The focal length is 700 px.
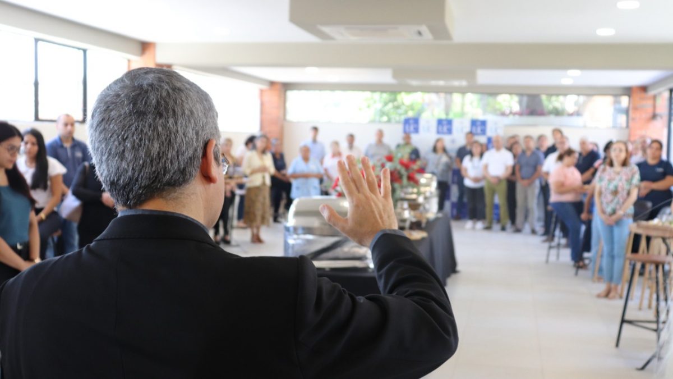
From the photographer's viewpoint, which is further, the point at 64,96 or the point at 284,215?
the point at 284,215

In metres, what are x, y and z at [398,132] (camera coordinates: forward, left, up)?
(15.53, -1.37, 1.27)

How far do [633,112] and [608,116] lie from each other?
60 cm

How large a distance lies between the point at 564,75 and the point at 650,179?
5.68 m

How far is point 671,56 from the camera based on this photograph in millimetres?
9219

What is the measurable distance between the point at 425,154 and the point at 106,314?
13.2 metres

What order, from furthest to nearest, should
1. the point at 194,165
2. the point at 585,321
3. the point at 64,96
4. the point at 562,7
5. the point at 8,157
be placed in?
the point at 64,96 → the point at 562,7 → the point at 585,321 → the point at 8,157 → the point at 194,165

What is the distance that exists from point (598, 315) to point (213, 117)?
5.48 meters

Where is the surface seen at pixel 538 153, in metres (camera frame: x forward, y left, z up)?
(11.79, -3.40, 0.61)

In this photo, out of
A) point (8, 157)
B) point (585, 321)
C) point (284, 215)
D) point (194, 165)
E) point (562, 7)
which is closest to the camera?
point (194, 165)

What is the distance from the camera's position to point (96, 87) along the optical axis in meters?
9.50

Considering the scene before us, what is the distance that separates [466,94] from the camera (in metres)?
15.3

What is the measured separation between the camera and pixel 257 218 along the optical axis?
9344 millimetres

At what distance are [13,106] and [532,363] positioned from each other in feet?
20.4

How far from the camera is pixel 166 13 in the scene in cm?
780

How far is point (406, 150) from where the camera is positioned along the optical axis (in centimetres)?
1320

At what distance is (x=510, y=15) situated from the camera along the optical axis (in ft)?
24.4

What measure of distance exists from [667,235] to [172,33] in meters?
6.63

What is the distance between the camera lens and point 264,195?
958 centimetres

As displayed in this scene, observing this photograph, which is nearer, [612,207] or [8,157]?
[8,157]

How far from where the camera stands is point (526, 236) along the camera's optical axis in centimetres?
1112

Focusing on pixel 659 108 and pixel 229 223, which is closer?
pixel 229 223

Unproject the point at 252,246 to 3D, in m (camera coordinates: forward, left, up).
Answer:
(9.09, 1.09, -0.74)
